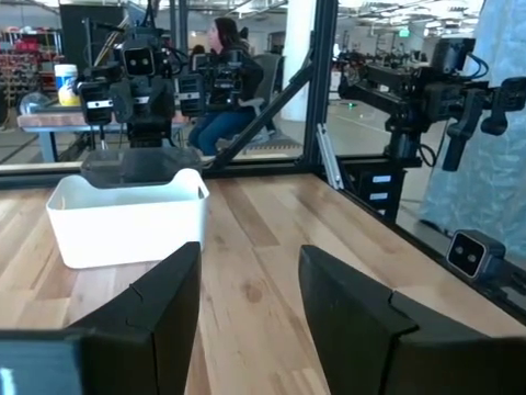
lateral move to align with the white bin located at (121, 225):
Left 0.14 m.
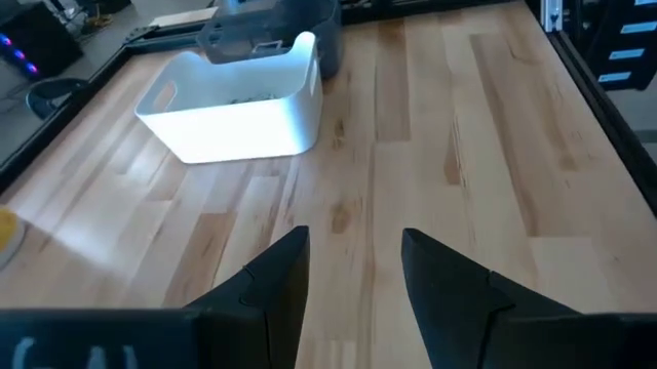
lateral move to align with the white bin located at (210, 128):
Left 0.14 m.
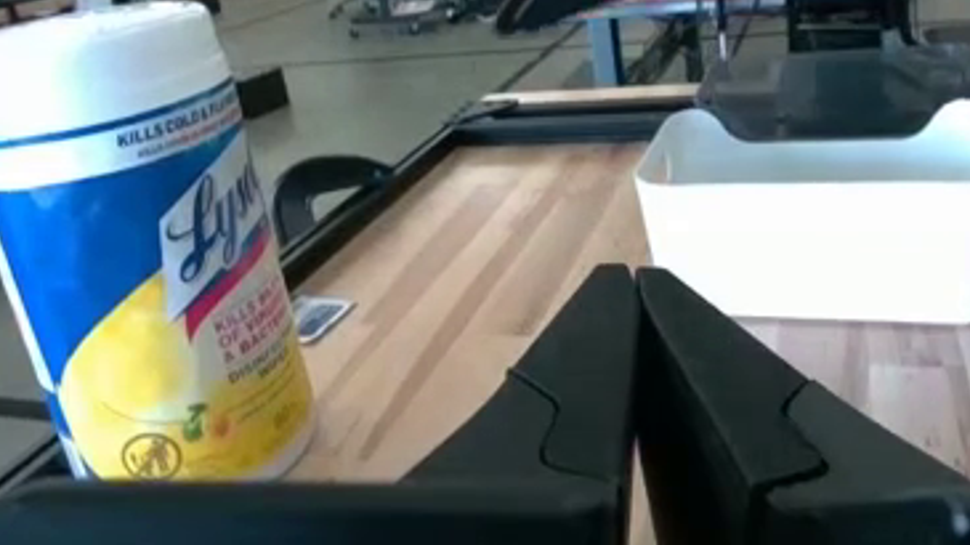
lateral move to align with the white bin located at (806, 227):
Right 0.11 m.
